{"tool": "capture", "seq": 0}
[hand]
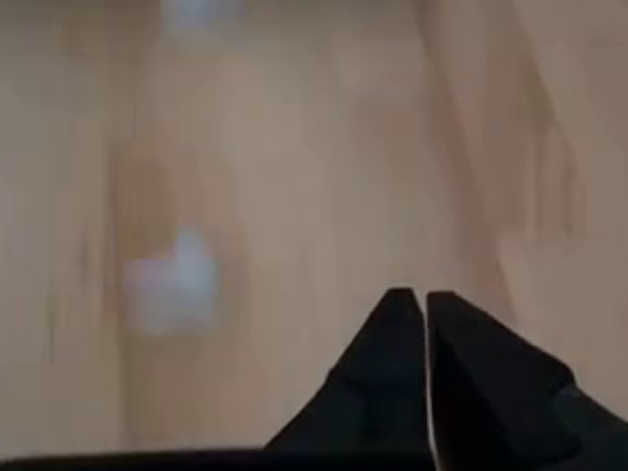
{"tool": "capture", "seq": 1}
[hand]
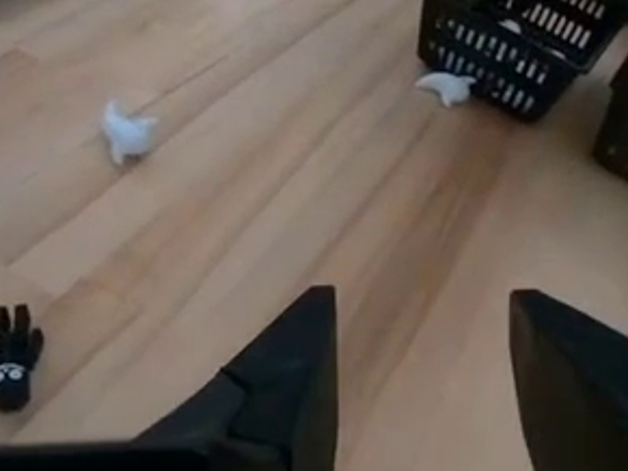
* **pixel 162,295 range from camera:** 271 millimeters.
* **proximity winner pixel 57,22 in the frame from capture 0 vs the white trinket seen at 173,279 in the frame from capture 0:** The white trinket seen at 173,279 in the frame from capture 0.
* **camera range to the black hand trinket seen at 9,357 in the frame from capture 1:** 231 millimeters.
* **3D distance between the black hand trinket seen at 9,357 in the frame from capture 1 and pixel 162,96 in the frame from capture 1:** 164 millimeters.
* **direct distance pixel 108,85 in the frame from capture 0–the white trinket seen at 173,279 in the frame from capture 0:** 87 millimeters.
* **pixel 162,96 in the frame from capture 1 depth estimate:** 353 millimeters.
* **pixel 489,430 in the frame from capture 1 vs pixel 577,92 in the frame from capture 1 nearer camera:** Pixel 489,430 in the frame from capture 1.
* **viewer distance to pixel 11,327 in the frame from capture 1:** 242 millimeters.
